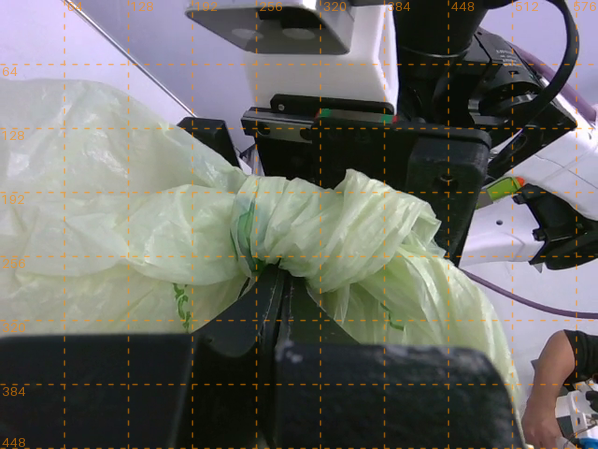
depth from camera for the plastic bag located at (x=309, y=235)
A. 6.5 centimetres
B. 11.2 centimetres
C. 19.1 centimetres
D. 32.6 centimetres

B

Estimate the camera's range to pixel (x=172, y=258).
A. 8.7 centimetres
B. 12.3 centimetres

B

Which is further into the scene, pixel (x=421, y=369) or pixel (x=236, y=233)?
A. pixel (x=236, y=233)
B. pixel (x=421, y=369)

A

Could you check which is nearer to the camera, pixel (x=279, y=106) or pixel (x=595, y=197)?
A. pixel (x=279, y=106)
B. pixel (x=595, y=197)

A

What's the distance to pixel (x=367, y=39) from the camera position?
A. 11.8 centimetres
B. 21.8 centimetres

A

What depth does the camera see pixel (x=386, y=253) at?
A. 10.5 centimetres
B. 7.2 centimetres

A

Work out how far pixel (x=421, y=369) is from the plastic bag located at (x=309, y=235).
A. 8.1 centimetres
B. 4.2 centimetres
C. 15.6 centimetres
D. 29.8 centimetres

A

